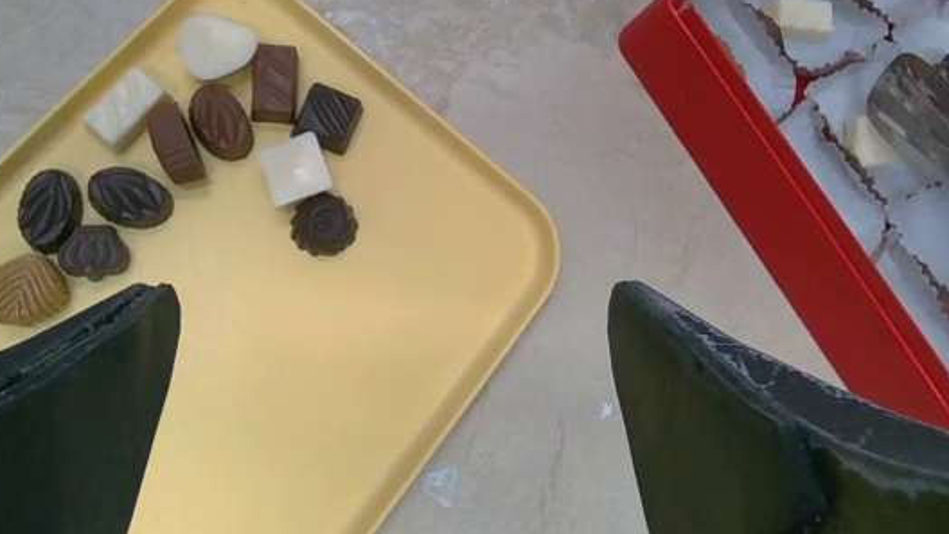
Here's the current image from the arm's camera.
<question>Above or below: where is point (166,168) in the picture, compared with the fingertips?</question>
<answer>In the picture, point (166,168) is above the fingertips.</answer>
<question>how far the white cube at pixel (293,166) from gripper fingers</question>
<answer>The white cube at pixel (293,166) is 200mm away.</answer>
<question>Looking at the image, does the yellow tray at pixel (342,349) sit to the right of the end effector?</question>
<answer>no</answer>
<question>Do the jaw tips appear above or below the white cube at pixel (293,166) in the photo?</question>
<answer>The jaw tips appear below the white cube at pixel (293,166) in the photo.</answer>
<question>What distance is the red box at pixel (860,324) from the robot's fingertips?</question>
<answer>Approximately 297mm.</answer>
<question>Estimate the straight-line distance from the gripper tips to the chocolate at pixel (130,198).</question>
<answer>I estimate 214mm.</answer>
